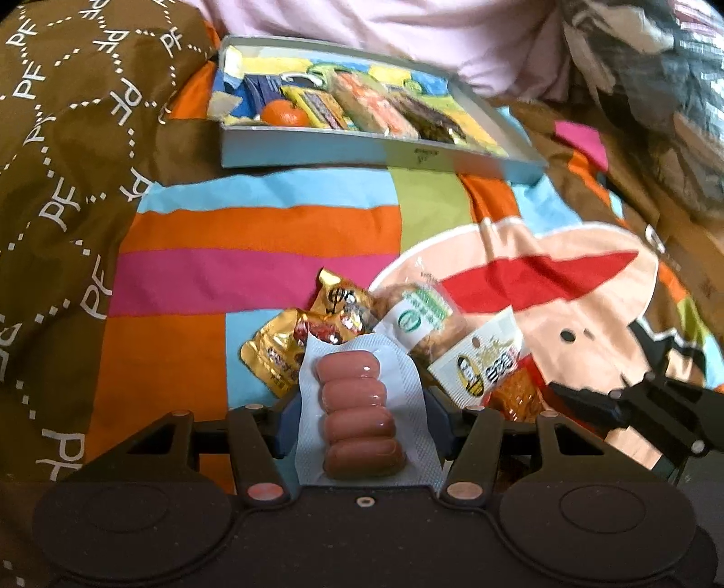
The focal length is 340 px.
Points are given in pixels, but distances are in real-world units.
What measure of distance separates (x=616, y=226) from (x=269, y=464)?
1.329ft

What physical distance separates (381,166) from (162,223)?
0.179 m

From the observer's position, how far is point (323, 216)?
0.235 m

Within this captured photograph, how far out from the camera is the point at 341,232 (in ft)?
0.776

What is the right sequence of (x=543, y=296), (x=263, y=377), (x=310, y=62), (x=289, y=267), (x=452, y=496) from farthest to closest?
(x=310, y=62) > (x=543, y=296) > (x=289, y=267) > (x=263, y=377) > (x=452, y=496)

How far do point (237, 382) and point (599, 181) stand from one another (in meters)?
0.512

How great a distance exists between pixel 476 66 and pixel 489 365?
501 millimetres

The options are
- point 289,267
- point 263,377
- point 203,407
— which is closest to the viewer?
point 203,407

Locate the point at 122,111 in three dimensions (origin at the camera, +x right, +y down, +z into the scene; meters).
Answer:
(-0.174, -0.136, 0.175)

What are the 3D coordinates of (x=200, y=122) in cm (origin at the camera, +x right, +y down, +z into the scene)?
(-14.5, -15.7, 25.4)

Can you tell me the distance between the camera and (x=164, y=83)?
8.53 inches

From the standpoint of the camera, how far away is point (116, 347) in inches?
5.80

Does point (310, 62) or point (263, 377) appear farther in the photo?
point (310, 62)

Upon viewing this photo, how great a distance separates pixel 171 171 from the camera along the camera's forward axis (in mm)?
231

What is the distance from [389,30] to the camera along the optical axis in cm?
38.0

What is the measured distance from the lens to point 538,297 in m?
0.273

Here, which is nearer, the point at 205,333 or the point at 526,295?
the point at 205,333

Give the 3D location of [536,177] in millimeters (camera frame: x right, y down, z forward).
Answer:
(205, -140, 350)

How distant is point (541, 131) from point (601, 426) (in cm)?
38.5

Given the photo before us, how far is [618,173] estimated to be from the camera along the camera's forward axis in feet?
1.191

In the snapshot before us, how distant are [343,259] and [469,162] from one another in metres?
0.169

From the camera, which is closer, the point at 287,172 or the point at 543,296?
the point at 287,172

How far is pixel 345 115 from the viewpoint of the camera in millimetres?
288
